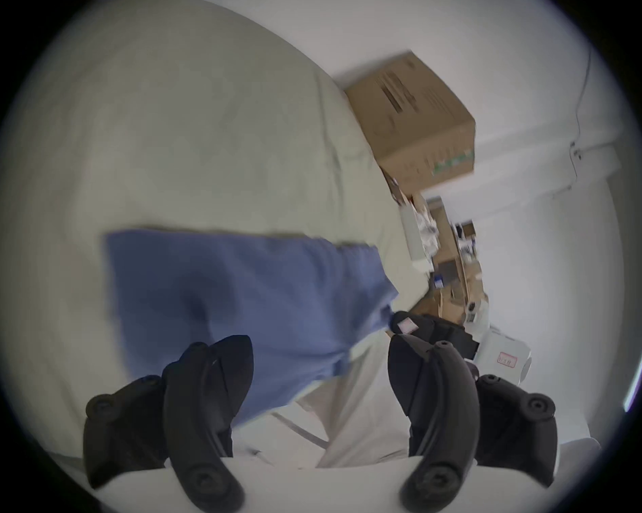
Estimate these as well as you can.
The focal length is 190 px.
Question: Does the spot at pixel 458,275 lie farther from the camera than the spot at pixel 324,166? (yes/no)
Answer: yes

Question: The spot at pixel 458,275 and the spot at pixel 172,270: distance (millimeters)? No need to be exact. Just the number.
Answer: 2616

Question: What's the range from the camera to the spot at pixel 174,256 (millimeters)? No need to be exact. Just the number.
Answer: 122

